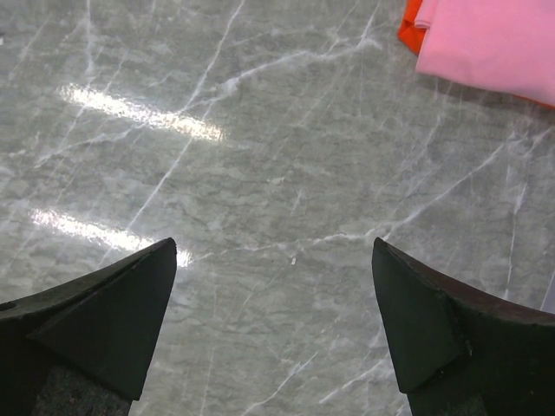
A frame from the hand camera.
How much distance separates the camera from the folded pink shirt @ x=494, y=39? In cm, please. 27.4cm
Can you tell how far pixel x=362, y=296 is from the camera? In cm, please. 35.0cm
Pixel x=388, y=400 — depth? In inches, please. 14.1in
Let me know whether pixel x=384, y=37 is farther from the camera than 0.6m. no
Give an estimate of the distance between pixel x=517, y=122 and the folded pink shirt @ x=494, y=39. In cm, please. 9.9cm
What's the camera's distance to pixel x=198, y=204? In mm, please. 344mm
